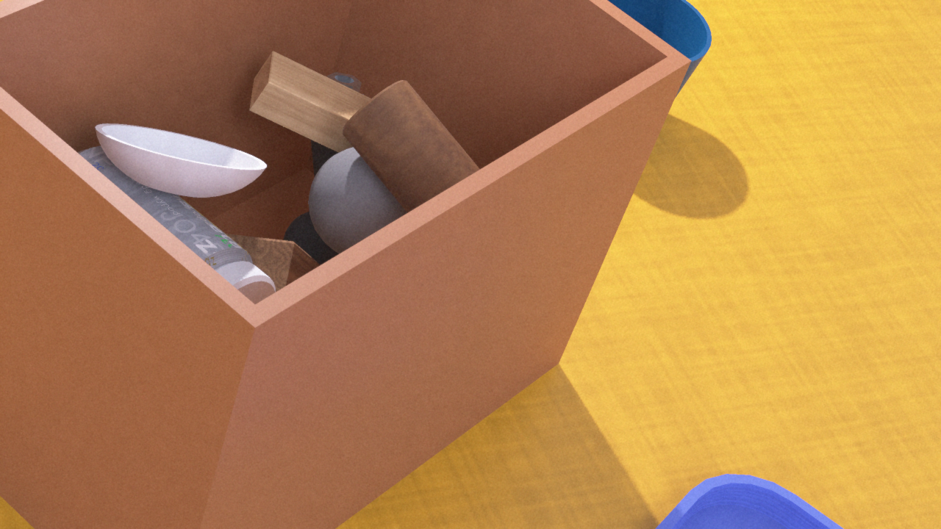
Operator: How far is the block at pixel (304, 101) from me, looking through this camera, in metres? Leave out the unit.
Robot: 0.960
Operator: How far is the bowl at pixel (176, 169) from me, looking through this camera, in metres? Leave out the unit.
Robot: 0.851
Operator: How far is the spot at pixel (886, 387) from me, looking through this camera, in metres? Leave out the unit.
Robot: 1.138
